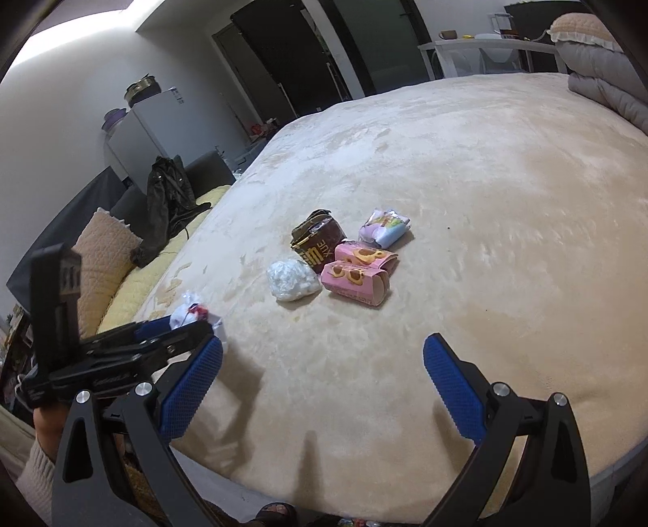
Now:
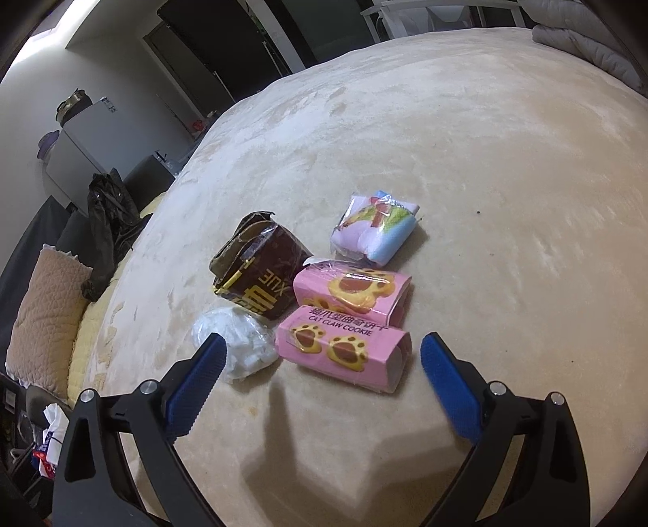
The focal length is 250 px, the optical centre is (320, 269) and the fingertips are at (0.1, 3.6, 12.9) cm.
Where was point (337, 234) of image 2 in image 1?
[362, 229]
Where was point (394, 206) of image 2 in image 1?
[395, 217]
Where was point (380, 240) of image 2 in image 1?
[384, 233]
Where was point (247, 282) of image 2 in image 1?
[310, 244]
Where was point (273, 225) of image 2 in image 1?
[329, 217]
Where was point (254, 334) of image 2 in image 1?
[308, 274]
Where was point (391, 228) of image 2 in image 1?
[390, 228]
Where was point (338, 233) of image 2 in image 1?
[363, 229]
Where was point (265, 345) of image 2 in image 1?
[312, 281]
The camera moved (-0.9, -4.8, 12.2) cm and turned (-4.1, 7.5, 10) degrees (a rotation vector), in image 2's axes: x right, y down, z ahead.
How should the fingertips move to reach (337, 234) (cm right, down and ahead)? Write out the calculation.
In image 1: (362, 229)
Lens distortion: small
Corrected for the turn = (362, 229) rotated by (4.1, -7.5, -10) degrees = (320, 207)
Disparity in y = 207 − 234 = -27 px
Pixels from centre = 207 − 269 = -62 px
Depth = (focal length × move down − pixels from centre × move ahead) ÷ disparity = (250 × (-4.8) − (-62) × 12.2) ÷ (-27) = (-1200 − (-756.4)) ÷ (-27) = -443.6 ÷ (-27) = 16.4 cm
Right of the camera = (x − centre x) × depth ÷ focal length = (337 − 320) × 16.4 ÷ 250 = 1.1 cm
Down from the camera = (y − centre y) × depth ÷ focal length = (234 − 269) × 16.4 ÷ 250 = -2.3 cm
Offset = (right, down, depth) − fingertips = (1.1, -2.3, 16.4) − (0.1, 3.6, 12.9) = (1.0, -5.9, 3.5) cm
Between the fingers? no
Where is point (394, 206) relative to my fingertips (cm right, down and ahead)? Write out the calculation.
In image 1: (395, 217)
Lens distortion: small
Corrected for the turn = (395, 217) rotated by (4.1, -7.5, -10) degrees = (350, 190)
Disparity in x = 350 − 394 = -44 px
Pixels from centre = 350 − 320 = 30 px
Depth = (focal length × move right − pixels from centre × move ahead) ÷ disparity = (250 × (-0.9) − 30 × 12.2) ÷ (-44) = (-225 − 366) ÷ (-44) = -591 ÷ (-44) = 13.4 cm
Right of the camera ≈ 4.2 cm
Down from the camera ≈ -3.5 cm
Offset = (right, down, depth) − fingertips = (4.2, -3.5, 13.4) − (0.1, 3.6, 12.9) = (4.1, -7.1, 0.5) cm
Between the fingers? no
